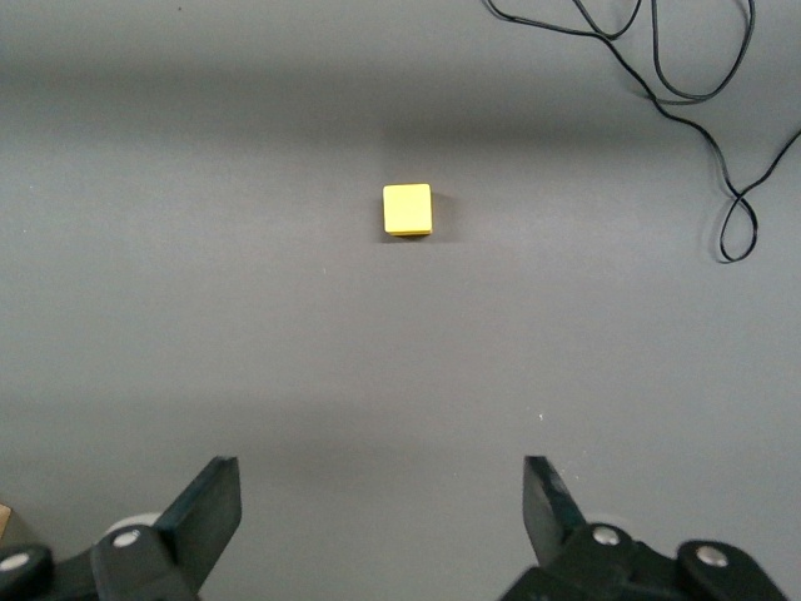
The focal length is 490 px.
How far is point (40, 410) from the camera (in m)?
0.612
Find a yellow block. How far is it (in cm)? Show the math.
Pixel: (407, 200)
Opposite edges: (406, 184), (408, 234)
Apparent size = sqrt((408 - 406)^2 + (234 - 184)^2) = 50 px
Real size ≈ 5.4 cm
Distance = focal length * real size / apparent size = 490 * 5.4 / 50 = 52.9 cm
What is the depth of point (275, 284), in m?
0.581
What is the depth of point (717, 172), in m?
0.538
